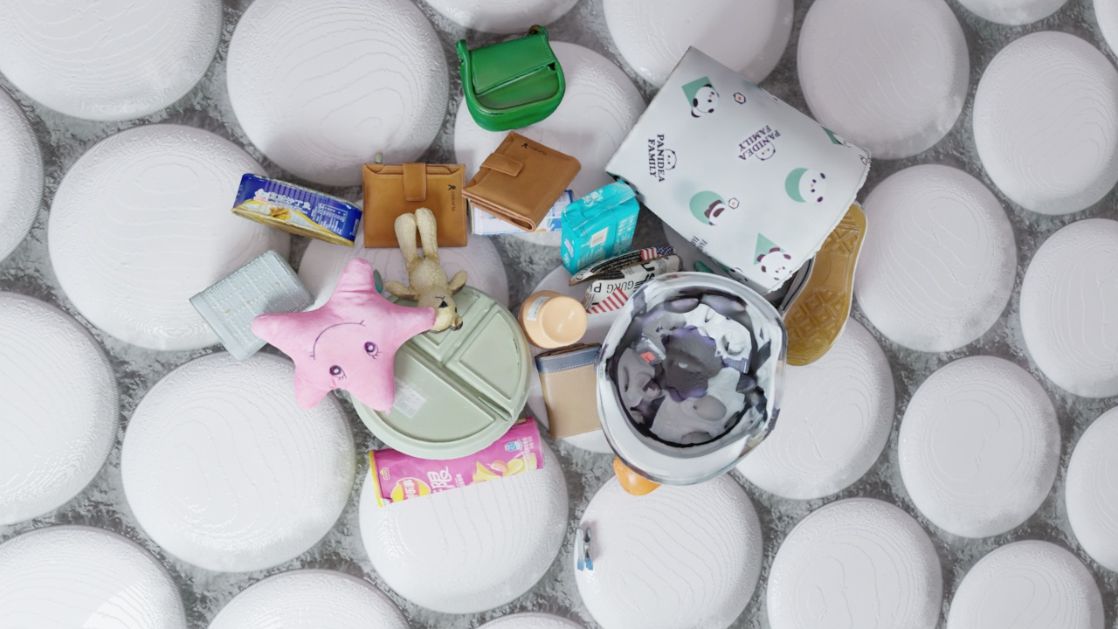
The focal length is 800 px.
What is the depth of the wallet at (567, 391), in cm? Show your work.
Edges: (567, 347), (567, 437)
Actual span parallel to the image plane: about 11.8 cm
Span in the image = 437 - 347 = 90 px
Distance from the camera = focal length * actual span / span in the image = 800 * 11.8 / 90 = 104.9 cm
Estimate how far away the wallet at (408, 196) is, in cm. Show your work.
Edges: (362, 205), (467, 205)
Actual span parallel to the image plane: about 13.3 cm
Span in the image = 467 - 362 = 105 px
Distance from the camera = focal length * actual span / span in the image = 800 * 13.3 / 105 = 101.3 cm
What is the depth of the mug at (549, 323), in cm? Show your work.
Edges: (518, 320), (587, 320)
Actual span parallel to the image plane: about 8.6 cm
Span in the image = 587 - 518 = 69 px
Distance from the camera = focal length * actual span / span in the image = 800 * 8.6 / 69 = 99.7 cm
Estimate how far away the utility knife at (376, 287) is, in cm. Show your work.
Edges: (377, 269), (311, 355)
Actual span parallel to the image plane: about 13.7 cm
Span in the image = sqrt((377 - 311)^2 + (355 - 269)^2) = 108 px
Distance from the camera = focal length * actual span / span in the image = 800 * 13.7 / 108 = 101.5 cm
